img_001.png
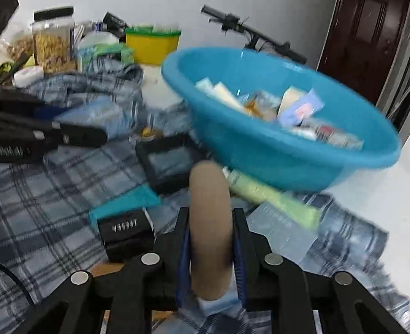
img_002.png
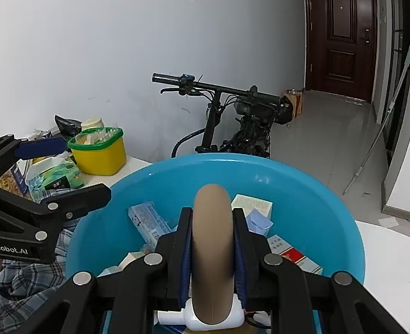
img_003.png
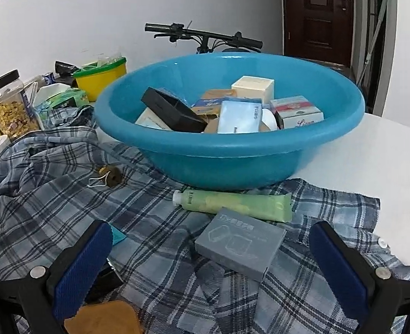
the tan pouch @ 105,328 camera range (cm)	12.9
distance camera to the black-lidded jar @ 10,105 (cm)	35.8
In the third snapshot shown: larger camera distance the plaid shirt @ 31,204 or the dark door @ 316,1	dark door
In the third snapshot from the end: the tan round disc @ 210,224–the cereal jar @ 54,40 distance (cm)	49.0
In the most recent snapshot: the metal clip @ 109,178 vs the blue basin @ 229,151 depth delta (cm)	12.1
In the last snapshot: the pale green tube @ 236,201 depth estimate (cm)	22.3
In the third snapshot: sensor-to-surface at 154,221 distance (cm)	23.3
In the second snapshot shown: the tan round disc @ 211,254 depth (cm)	8.9
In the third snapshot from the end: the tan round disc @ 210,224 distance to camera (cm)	9.6
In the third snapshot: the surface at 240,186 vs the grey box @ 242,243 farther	surface at 240,186
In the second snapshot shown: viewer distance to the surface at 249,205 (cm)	33.5
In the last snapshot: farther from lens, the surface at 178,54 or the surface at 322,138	surface at 178,54
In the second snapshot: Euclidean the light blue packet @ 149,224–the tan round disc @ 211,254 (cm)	24.6
